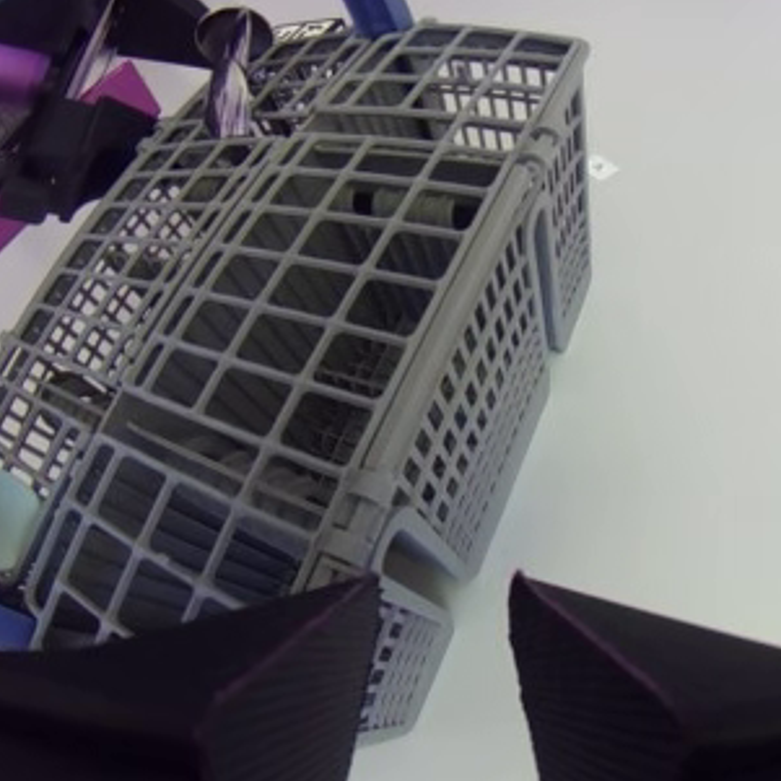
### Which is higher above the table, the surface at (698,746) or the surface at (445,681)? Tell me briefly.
It's the surface at (698,746).

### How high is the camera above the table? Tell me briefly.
It's 212 mm up.

